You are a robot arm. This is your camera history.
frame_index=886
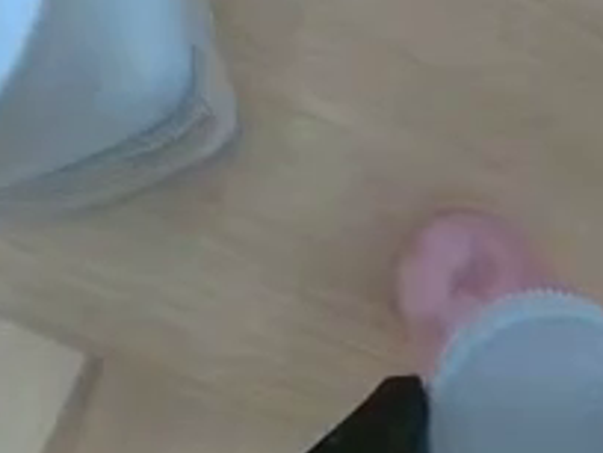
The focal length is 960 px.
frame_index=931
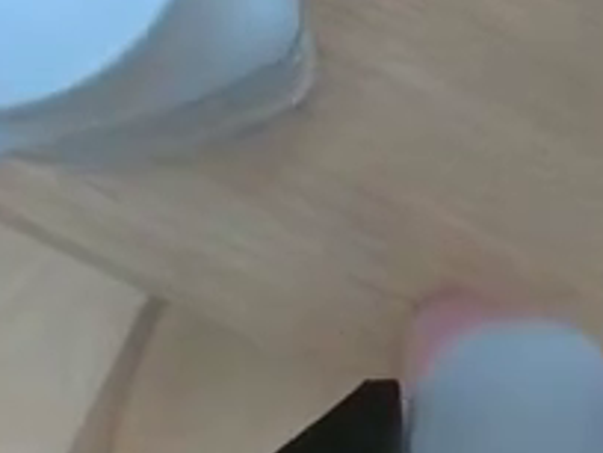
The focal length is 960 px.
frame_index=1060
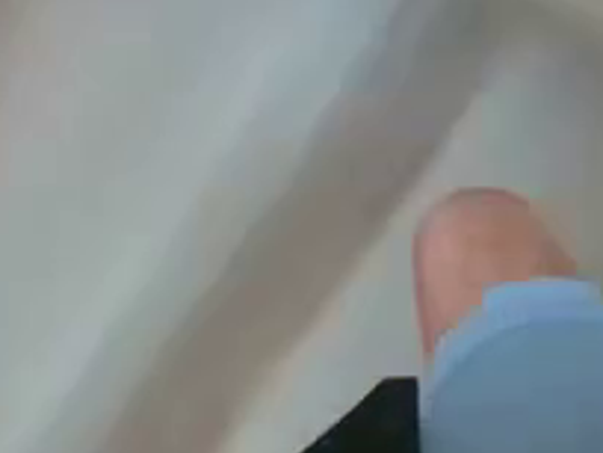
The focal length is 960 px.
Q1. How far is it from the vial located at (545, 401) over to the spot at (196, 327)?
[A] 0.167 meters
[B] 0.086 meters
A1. A

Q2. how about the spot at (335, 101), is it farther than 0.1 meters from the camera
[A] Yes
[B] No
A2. A

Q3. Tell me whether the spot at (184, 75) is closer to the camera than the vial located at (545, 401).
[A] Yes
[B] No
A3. B

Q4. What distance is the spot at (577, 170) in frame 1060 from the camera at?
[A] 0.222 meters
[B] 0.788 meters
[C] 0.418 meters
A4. A

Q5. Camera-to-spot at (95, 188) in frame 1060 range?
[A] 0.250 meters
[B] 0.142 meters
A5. A

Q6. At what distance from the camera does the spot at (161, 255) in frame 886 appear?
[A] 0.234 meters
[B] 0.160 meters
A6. B

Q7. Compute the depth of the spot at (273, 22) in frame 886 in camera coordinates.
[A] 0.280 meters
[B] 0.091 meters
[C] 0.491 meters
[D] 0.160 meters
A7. D

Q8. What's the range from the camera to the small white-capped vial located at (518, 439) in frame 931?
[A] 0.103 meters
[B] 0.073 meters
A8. A

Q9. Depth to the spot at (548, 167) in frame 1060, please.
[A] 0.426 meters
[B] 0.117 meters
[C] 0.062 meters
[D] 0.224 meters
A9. D

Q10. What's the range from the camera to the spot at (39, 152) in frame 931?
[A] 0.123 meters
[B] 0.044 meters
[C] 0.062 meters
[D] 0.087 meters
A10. A

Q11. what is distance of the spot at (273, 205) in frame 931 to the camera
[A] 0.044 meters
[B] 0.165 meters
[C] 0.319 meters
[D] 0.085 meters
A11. B

